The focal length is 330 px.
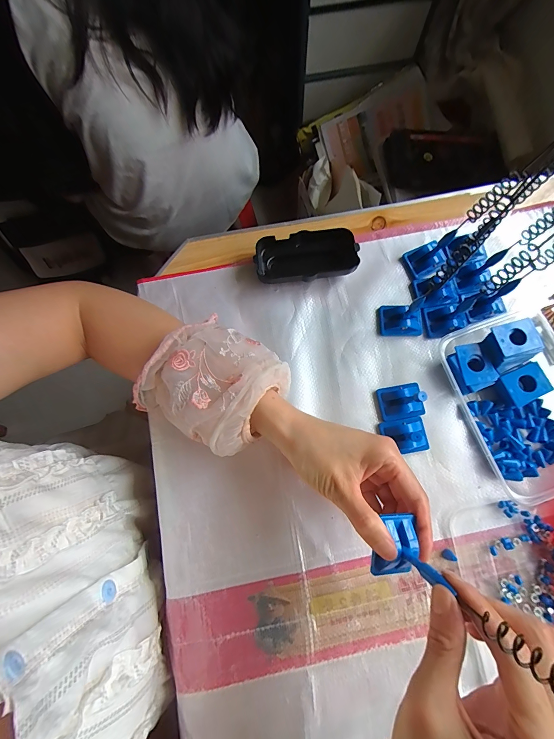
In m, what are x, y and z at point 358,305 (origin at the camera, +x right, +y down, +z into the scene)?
(0.092, -0.071, 0.369)

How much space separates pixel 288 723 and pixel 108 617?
7.27 inches

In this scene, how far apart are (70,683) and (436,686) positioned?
220 millimetres

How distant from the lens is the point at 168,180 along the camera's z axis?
604 mm

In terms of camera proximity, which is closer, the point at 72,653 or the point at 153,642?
the point at 72,653

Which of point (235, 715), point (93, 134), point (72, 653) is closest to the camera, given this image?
point (72, 653)

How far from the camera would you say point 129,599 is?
28.9 cm

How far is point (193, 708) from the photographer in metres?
0.29

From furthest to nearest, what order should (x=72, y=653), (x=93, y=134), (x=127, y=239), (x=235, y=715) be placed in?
(x=127, y=239)
(x=93, y=134)
(x=235, y=715)
(x=72, y=653)

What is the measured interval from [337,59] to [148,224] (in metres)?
0.70

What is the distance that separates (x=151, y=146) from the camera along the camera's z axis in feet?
1.78

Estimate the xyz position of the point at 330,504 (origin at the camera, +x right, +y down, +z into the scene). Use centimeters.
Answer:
(5.3, 13.3, 32.4)

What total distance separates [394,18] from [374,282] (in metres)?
0.91

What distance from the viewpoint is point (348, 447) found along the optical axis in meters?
0.26

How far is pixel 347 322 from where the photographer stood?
1.194 ft

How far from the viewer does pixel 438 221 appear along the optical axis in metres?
0.39

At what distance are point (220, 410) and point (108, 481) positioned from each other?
0.17m

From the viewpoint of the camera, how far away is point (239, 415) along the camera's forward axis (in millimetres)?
260

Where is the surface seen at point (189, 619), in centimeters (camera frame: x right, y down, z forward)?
(-8.1, 23.1, 30.3)

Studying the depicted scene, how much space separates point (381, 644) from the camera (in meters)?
0.30

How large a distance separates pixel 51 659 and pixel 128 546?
0.403ft

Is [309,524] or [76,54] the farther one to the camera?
[76,54]
